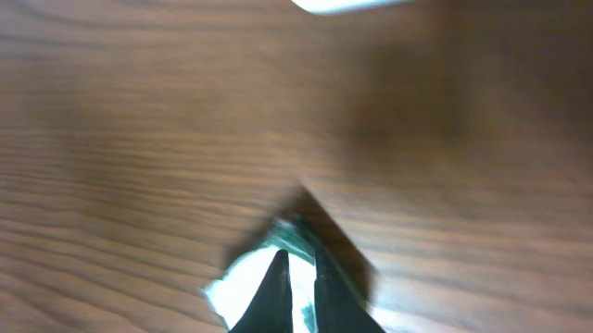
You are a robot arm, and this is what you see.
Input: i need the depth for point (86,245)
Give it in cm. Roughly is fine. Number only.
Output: 21
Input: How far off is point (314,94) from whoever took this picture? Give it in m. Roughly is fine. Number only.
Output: 0.16
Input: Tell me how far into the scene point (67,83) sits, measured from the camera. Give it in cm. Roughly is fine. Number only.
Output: 21
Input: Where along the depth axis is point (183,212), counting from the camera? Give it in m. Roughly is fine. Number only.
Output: 0.19
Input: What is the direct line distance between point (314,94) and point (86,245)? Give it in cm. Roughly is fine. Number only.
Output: 19
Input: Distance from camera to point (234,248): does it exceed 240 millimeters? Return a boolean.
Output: False
